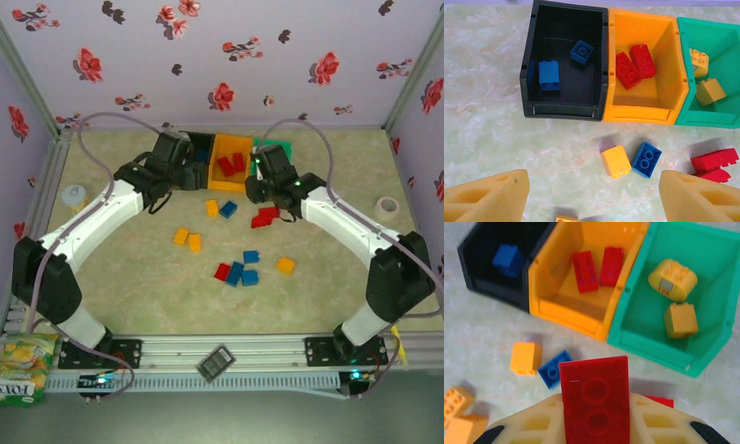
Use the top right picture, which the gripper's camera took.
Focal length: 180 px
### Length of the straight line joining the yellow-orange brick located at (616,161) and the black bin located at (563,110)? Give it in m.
0.110

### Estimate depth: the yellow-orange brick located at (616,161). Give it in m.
0.269

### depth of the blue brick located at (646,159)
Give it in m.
0.291

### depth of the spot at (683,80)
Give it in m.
0.277

